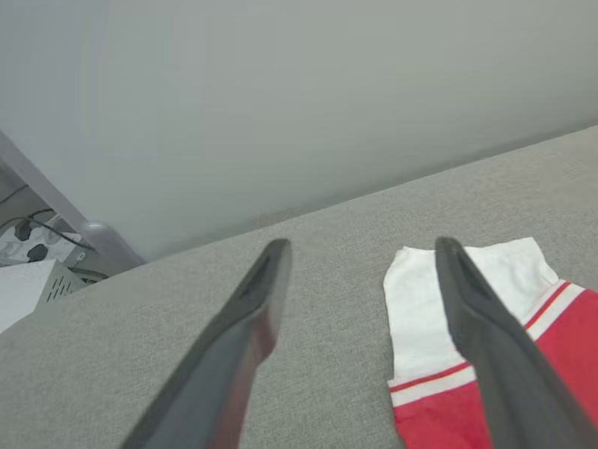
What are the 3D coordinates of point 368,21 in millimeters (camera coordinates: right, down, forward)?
(84, -246, 430)

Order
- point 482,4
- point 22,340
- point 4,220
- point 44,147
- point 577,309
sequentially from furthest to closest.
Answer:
point 4,220, point 44,147, point 482,4, point 22,340, point 577,309

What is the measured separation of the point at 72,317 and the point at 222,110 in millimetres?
292

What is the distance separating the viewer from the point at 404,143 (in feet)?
1.89

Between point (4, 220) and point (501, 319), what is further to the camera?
point (4, 220)

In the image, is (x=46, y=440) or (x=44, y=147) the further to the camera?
(x=44, y=147)

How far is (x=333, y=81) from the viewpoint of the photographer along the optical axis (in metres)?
0.48

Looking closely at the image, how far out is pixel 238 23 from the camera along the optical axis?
416mm

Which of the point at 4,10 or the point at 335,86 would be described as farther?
the point at 335,86

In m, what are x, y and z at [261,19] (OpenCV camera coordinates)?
(-0.041, -0.232, 0.416)

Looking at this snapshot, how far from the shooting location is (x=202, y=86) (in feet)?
1.53

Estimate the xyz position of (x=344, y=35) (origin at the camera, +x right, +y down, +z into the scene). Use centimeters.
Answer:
(5.6, -23.2, 44.0)

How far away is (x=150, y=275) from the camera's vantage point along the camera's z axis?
37.4 centimetres

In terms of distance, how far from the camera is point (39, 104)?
0.46 m

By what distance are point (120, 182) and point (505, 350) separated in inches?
22.84

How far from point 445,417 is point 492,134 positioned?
0.52m

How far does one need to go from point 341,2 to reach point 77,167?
40.7cm

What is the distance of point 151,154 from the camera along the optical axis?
529mm

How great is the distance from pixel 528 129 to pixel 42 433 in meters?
0.75

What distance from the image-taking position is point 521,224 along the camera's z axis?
308 mm

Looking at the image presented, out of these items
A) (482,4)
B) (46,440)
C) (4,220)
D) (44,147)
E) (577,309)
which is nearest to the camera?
(577,309)

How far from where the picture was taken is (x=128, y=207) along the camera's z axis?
594mm
